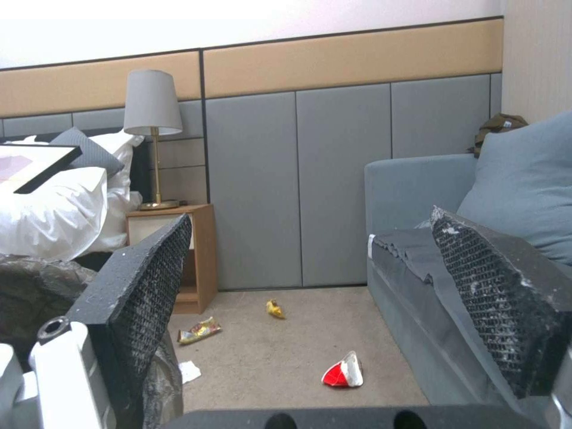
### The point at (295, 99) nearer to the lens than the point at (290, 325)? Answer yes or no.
no

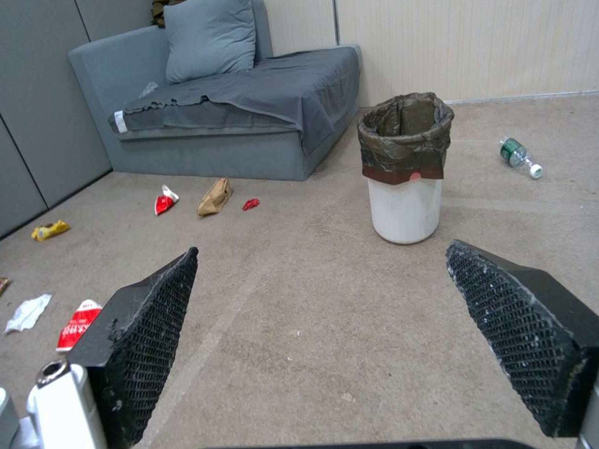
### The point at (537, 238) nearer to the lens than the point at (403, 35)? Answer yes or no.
yes

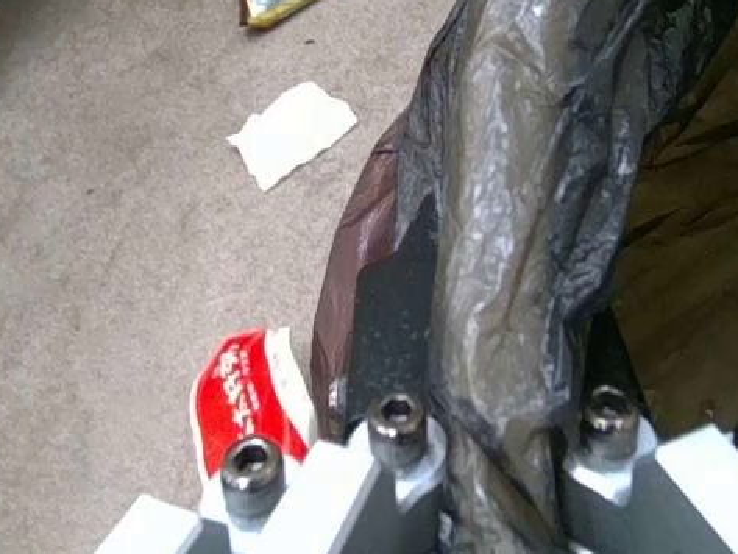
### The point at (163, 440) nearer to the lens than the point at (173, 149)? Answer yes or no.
yes

